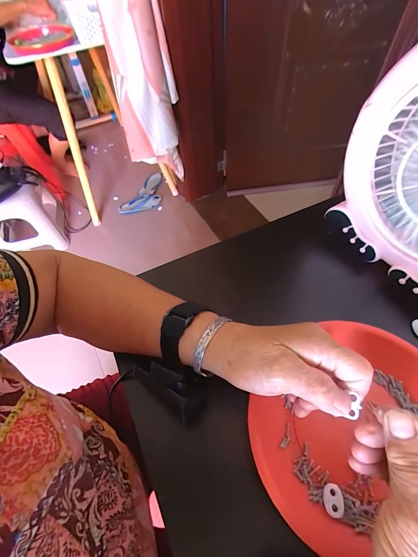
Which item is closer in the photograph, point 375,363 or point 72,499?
point 72,499

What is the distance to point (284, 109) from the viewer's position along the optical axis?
132.3cm

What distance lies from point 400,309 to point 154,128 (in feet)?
3.68

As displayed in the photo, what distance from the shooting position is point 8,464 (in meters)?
0.19

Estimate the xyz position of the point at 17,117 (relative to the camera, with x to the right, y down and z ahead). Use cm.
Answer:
(-84.8, -71.1, 123.2)

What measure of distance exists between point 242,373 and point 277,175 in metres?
1.70

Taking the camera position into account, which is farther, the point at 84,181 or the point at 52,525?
the point at 84,181

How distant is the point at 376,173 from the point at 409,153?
102 mm

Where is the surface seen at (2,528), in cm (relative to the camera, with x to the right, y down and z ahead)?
(-12.8, 15.5, 17.3)

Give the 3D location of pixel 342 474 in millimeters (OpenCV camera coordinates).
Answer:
(117, 172, 245)

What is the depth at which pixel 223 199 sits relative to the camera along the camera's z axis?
5.282ft

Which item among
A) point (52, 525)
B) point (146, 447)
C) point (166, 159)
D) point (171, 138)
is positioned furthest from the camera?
point (166, 159)

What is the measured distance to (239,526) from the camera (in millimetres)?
301

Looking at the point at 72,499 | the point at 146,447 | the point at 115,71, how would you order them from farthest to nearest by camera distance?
the point at 115,71 > the point at 146,447 > the point at 72,499

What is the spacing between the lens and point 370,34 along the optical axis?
1041 millimetres

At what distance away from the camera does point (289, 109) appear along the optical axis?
1.31 m

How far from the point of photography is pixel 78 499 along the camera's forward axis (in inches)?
9.03

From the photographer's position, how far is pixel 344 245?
38.1cm

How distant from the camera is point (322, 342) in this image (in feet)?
0.65

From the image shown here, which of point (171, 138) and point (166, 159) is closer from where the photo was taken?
point (171, 138)

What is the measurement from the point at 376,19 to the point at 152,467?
1480 mm

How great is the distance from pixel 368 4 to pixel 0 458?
1465mm

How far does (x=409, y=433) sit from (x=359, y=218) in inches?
10.00
